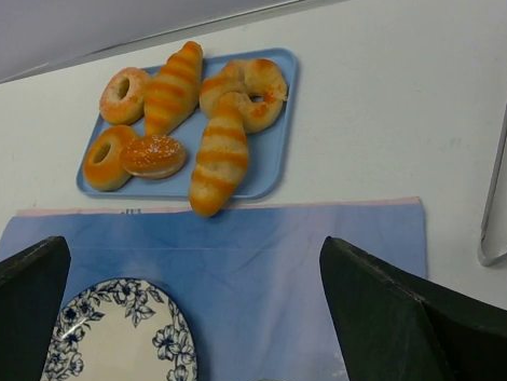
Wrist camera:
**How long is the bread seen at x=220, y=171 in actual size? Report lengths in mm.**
Looks like 128 millimeters.

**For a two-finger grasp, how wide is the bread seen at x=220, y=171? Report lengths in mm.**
56 millimeters wide.

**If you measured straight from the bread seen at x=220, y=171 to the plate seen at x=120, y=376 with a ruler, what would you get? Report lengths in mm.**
I get 245 millimeters.

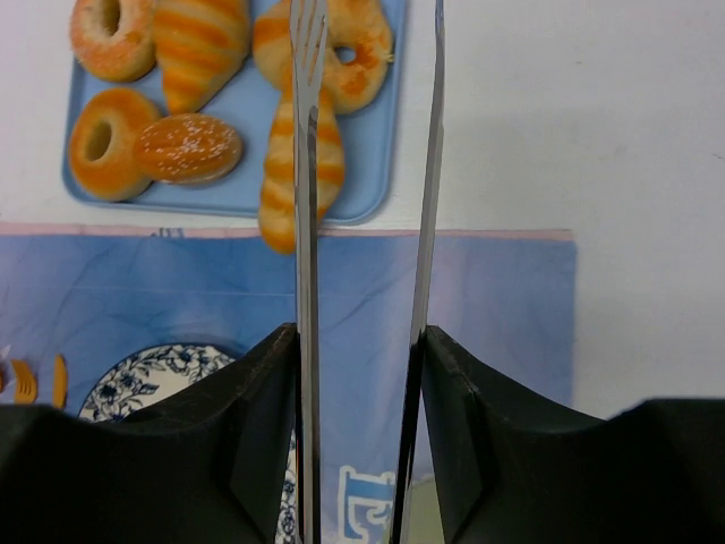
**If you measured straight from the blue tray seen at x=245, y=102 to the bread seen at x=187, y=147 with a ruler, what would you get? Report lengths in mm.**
I get 75 millimeters.

